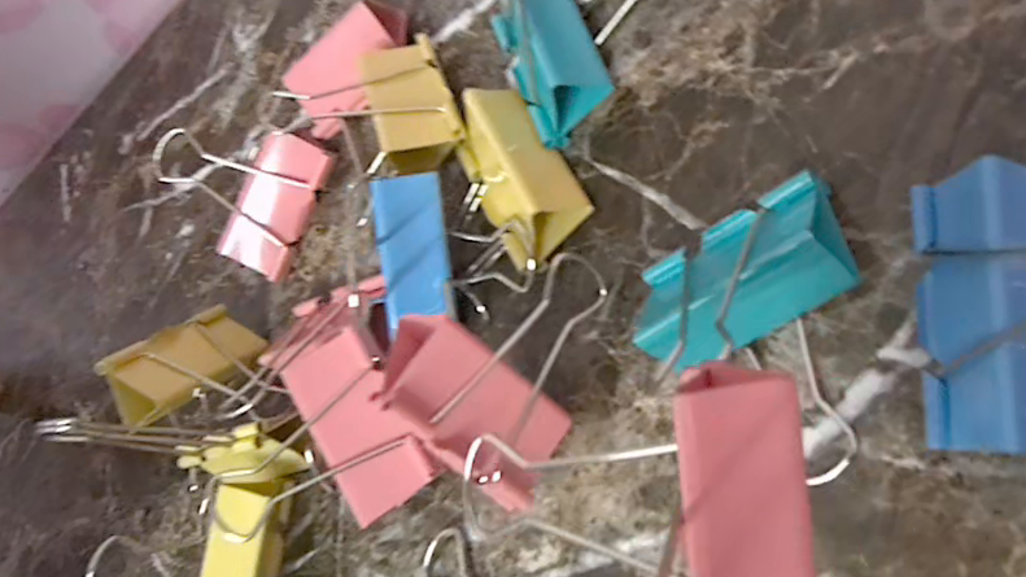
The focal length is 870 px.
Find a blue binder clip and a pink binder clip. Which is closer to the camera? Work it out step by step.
Blue binder clip: at (778, 250), depth ≈ 18.9 cm
Pink binder clip: at (372, 29), depth ≈ 30.9 cm
Compare the depths: 18.9 < 30.9
Closer: blue binder clip
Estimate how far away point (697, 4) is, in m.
0.241
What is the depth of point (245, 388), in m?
0.311
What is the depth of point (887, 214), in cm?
19.7
